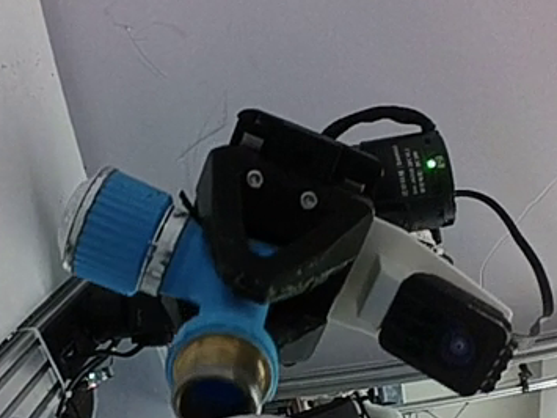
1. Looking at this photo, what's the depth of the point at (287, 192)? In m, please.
0.197 m
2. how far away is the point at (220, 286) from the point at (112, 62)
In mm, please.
667 mm
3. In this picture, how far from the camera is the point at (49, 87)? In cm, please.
68.8 cm
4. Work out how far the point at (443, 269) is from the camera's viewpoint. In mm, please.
214 mm
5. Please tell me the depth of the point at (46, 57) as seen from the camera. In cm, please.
68.9 cm
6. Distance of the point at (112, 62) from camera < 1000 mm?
Yes
